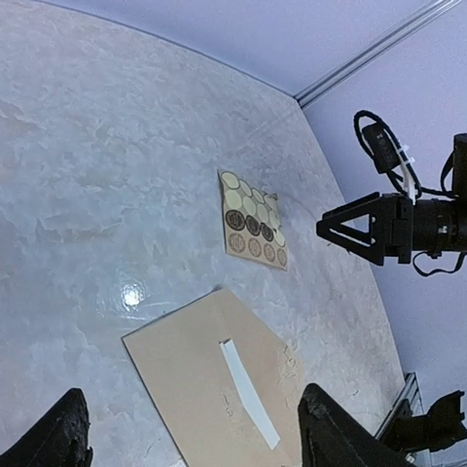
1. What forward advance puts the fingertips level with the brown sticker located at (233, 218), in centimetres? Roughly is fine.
31
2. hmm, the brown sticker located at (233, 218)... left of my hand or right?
right
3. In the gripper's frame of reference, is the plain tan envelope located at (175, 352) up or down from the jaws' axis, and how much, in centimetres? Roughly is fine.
13 down
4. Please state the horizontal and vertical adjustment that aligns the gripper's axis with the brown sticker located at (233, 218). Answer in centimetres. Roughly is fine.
5 right / 7 down
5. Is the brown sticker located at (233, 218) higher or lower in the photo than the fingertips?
Higher
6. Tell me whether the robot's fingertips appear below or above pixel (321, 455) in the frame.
Above
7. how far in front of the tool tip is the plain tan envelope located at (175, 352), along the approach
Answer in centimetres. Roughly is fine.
15
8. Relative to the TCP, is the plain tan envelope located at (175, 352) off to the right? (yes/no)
No
